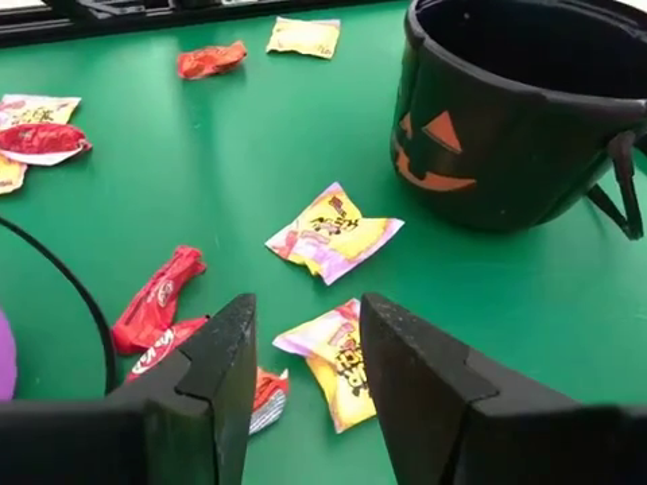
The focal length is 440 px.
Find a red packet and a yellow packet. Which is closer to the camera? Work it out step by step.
Red packet: pixel (202, 62), depth ~ 49.1 cm
Yellow packet: pixel (306, 38), depth ~ 54.5 cm
Compare the depths: 49.1 < 54.5
Closer to the camera: red packet
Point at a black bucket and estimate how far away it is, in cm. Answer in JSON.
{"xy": [534, 62], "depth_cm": 36.8}
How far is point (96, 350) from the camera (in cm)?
28.0
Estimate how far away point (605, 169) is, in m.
0.281
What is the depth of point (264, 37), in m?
0.559
